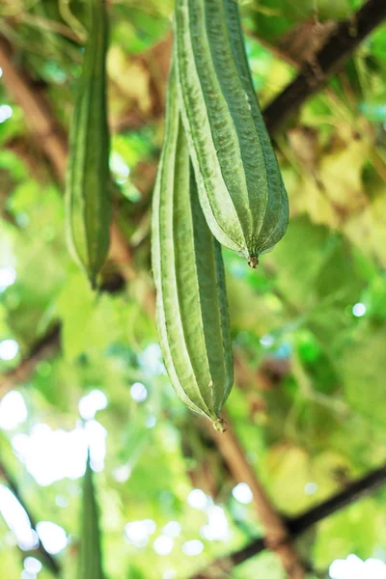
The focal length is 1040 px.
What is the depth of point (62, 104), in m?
1.373
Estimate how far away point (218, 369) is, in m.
0.740
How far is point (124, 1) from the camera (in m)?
1.256
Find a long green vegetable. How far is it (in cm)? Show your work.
Position in the image: (187, 280)
Edges: (170, 77), (219, 427)
Apparent span = sqrt((219 - 170)**2 + (427 - 77)**2) = 353 px
Physical span ~ 26.2 cm
Distance from the camera = focal length * physical span / apparent span = 1040 * 26.2 / 353 = 77.2 cm
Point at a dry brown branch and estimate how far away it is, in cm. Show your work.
Position in the image: (259, 500)
Edges: (224, 417), (299, 577)
Apparent span = sqrt((299 - 224)**2 + (577 - 417)**2) = 177 px
Physical span ~ 21.6 cm
Distance from the camera = focal length * physical span / apparent span = 1040 * 21.6 / 177 = 126.9 cm
